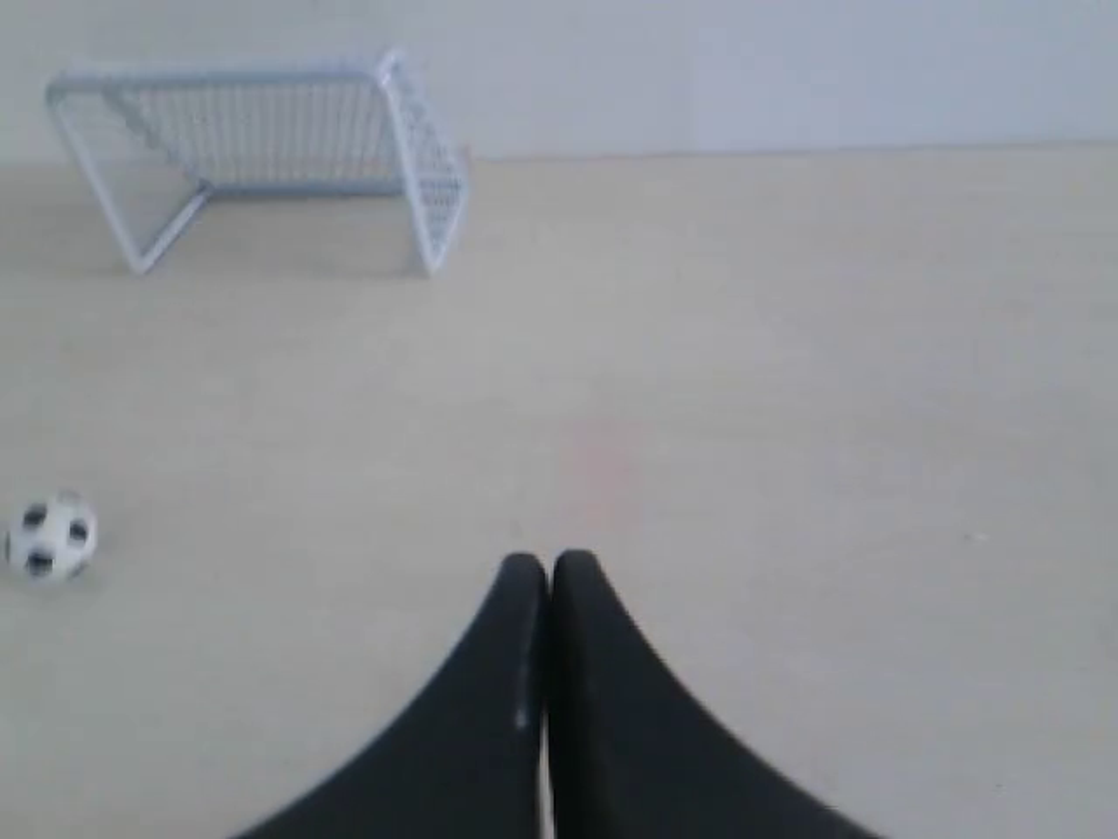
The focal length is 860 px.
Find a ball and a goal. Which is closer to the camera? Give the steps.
Ball: at (53, 540), depth ≈ 39.5 cm
Goal: at (262, 149), depth ≈ 61.0 cm
Compare the depths: 39.5 < 61.0
Answer: ball
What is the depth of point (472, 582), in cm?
36.8
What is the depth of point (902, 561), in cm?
35.0
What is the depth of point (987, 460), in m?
0.382
